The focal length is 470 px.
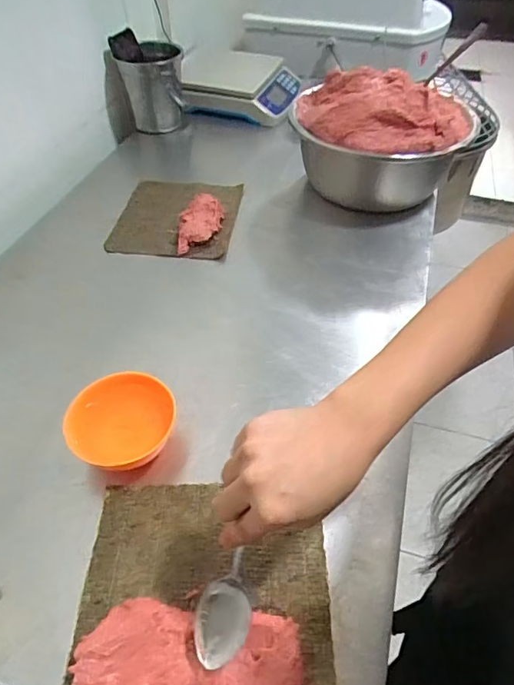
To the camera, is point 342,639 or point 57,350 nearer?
point 342,639

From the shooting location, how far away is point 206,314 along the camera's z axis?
62.5cm

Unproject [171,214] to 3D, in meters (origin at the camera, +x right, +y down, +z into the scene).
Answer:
(-0.136, -0.203, 0.751)

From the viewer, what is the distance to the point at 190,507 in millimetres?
444

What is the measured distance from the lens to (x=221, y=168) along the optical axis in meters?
1.01

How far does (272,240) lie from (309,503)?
19.87 inches

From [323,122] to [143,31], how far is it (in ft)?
2.18

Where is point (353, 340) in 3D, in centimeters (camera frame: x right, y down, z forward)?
(12.0, -0.2, 58.3)

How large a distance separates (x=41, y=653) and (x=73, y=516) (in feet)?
0.36

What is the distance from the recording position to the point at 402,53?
1158 mm

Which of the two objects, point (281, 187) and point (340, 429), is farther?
point (281, 187)

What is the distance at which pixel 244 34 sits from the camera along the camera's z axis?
1289mm

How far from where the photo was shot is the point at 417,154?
642 millimetres

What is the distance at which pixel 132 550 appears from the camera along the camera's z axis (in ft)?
1.36

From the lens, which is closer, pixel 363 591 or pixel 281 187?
pixel 363 591

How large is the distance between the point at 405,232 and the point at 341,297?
0.18m

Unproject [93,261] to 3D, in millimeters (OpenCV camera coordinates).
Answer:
(-238, -117, 685)

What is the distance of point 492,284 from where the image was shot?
339 mm

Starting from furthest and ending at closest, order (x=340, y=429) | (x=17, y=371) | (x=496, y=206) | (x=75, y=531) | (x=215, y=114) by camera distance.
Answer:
(x=496, y=206)
(x=215, y=114)
(x=17, y=371)
(x=75, y=531)
(x=340, y=429)

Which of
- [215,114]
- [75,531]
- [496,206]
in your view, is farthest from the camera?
[496,206]

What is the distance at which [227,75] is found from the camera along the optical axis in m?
1.13

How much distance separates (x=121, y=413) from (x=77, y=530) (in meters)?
0.11

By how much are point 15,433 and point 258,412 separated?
0.26 meters
